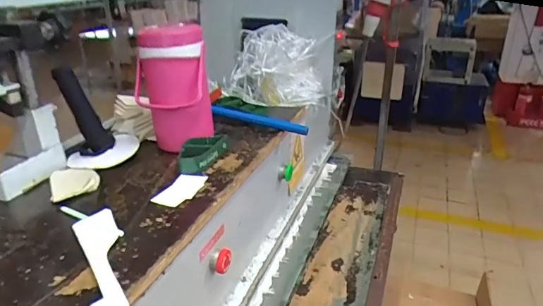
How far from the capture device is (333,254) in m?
0.969

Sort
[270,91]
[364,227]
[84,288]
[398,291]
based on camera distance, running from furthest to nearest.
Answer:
[398,291], [270,91], [364,227], [84,288]

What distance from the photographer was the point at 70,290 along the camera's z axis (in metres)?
0.475

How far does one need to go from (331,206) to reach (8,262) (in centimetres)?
79.4

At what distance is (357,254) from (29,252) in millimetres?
672

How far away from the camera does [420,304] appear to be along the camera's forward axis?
1761mm

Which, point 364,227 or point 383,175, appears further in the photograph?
point 383,175

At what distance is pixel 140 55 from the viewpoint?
0.807 meters

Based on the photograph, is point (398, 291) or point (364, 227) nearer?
point (364, 227)

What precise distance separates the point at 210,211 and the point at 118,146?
0.331 meters

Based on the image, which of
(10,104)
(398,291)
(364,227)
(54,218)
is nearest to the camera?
(54,218)

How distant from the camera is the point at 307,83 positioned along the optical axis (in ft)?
4.041

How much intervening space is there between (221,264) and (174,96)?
35.4 centimetres

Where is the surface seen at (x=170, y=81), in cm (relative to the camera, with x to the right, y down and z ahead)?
(-19.9, -14.1, 81.7)

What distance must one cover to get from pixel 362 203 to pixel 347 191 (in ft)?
0.288

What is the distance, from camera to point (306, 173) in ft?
4.025

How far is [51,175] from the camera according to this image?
2.441 feet

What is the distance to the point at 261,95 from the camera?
4.284ft

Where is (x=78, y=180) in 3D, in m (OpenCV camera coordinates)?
(-0.339, 0.048, 0.731)

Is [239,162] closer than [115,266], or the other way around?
[115,266]

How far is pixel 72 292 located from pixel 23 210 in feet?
0.909

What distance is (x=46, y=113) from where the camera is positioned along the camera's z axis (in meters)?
0.749

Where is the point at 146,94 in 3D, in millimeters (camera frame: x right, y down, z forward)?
(-270, -126, 899)
